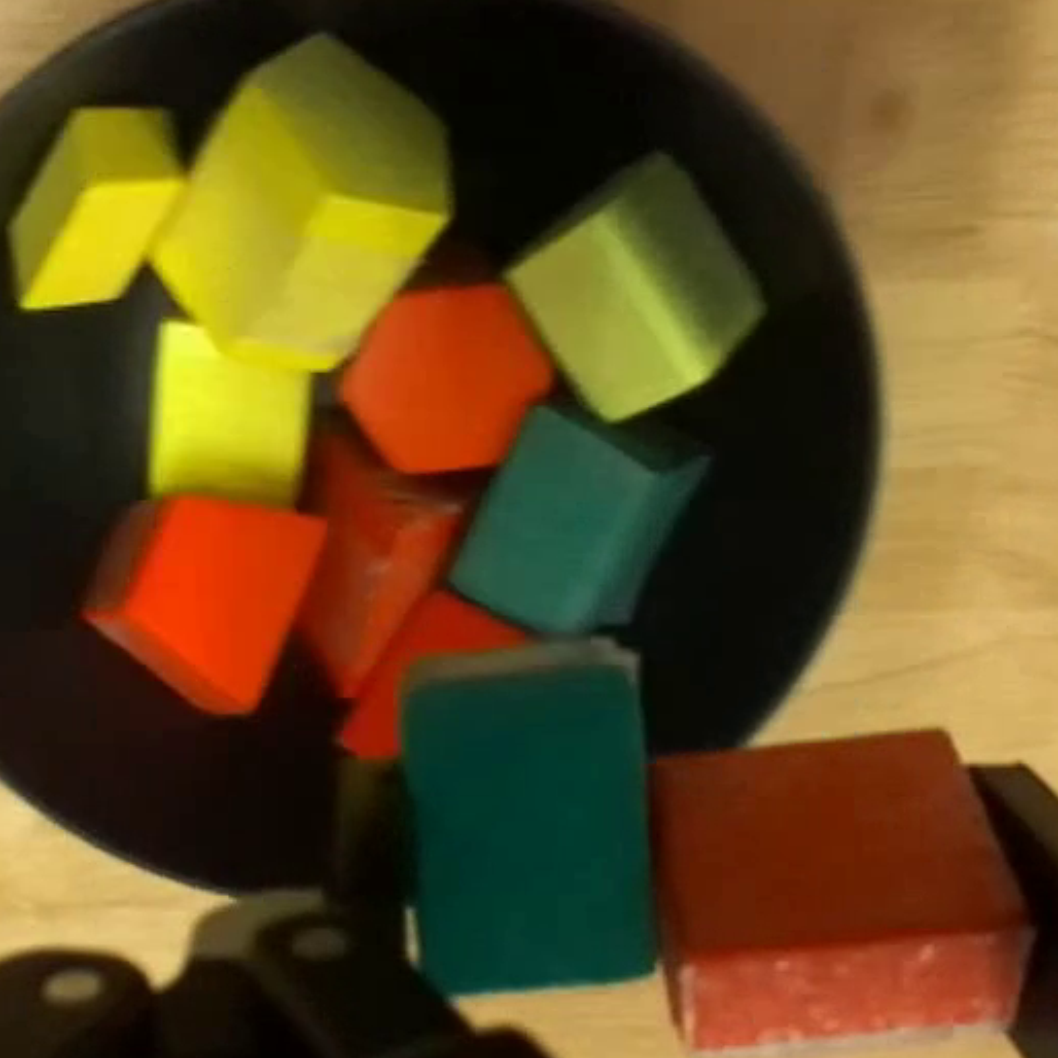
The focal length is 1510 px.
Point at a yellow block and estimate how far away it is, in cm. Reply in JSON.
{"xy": [101, 196], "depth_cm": 24.1}
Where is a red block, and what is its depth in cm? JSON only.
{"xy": [842, 906], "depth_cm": 14.7}
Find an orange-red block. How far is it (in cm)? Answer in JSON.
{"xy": [210, 556], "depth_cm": 27.8}
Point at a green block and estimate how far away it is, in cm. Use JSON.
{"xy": [521, 731], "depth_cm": 15.6}
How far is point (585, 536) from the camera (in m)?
0.281
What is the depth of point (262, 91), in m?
0.239
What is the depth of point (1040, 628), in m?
0.355
